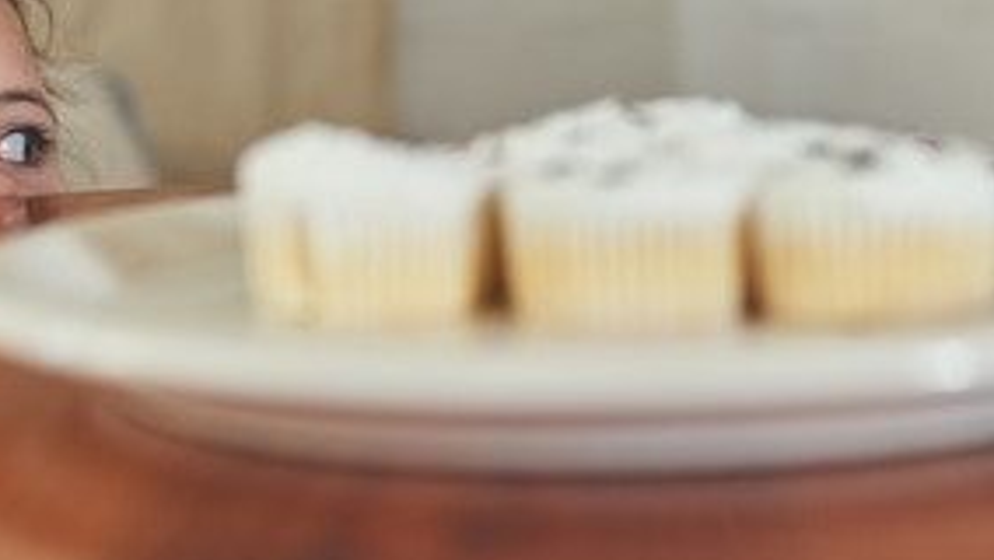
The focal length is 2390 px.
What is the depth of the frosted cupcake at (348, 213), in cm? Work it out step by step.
Edges: (239, 226), (490, 226)
Actual size ≈ 5.3 cm
Size in the image = 490 − 239 = 251 px
Depth = focal length × actual size ÷ size in the image = 2390 × 5.3 ÷ 251 = 50.5 cm
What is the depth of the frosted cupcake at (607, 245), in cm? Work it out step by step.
Edges: (500, 245), (743, 245)
Actual size ≈ 4.9 cm
Size in the image = 743 − 500 = 243 px
Depth = focal length × actual size ÷ size in the image = 2390 × 4.9 ÷ 243 = 48.2 cm
